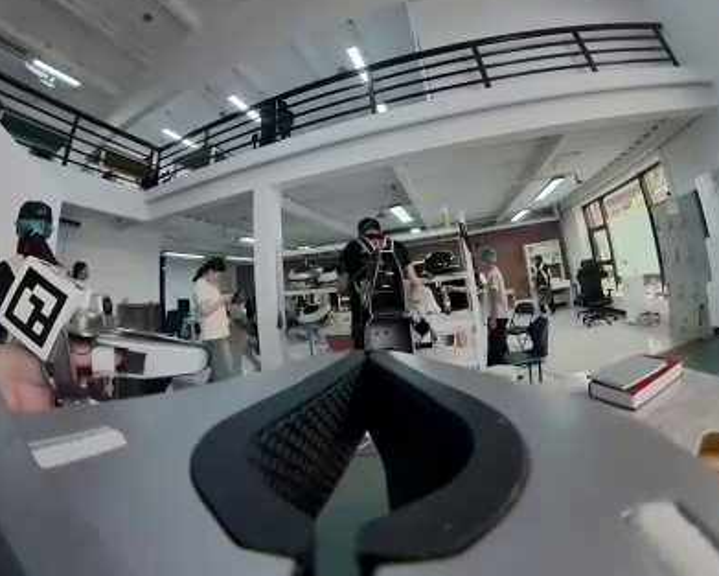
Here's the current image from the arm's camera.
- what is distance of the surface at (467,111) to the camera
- Approximately 2.063 meters.
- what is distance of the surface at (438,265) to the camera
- Approximately 2.506 meters.
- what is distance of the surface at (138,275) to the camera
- Approximately 4.774 meters.
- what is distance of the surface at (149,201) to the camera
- Approximately 3.598 meters.
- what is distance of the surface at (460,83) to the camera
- Approximately 2.227 meters.
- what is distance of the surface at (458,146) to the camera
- Approximately 2.229 meters.
